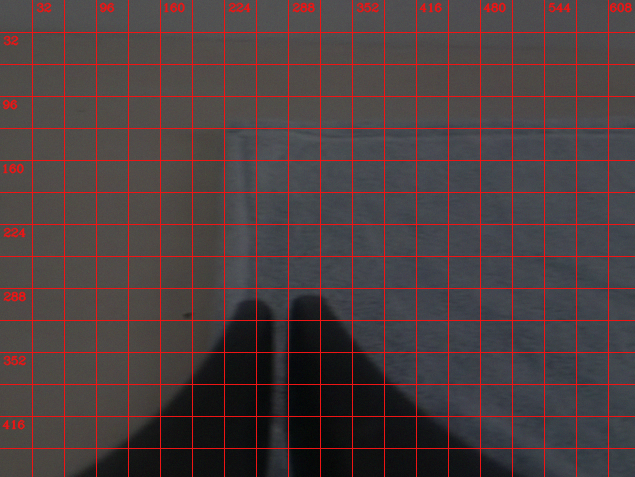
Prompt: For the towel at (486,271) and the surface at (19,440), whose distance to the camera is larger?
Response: Probably the towel at (486,271).

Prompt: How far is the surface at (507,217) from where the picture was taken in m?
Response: It's 0.440 meters away.

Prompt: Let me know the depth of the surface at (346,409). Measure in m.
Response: The camera is 0.080 meters from the surface at (346,409).

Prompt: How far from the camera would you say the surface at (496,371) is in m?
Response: 0.340 meters.

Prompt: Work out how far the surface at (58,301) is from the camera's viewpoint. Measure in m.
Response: It's 0.365 meters away.

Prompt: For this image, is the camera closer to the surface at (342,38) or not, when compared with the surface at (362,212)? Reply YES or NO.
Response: NO

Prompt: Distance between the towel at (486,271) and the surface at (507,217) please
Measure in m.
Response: roughly 0.058 meters

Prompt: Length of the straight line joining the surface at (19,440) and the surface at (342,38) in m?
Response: About 0.492 meters, straight-line.

